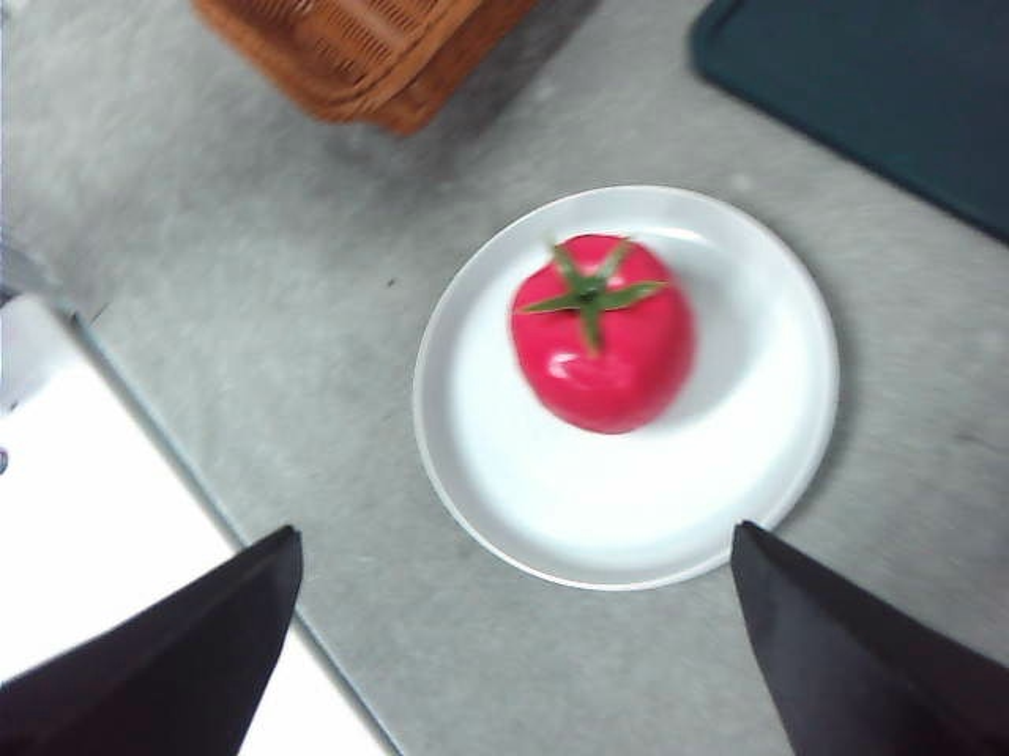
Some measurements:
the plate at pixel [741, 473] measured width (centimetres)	18.8
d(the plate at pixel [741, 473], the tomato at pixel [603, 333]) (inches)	3.4
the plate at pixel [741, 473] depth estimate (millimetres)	297
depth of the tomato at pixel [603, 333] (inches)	10.9
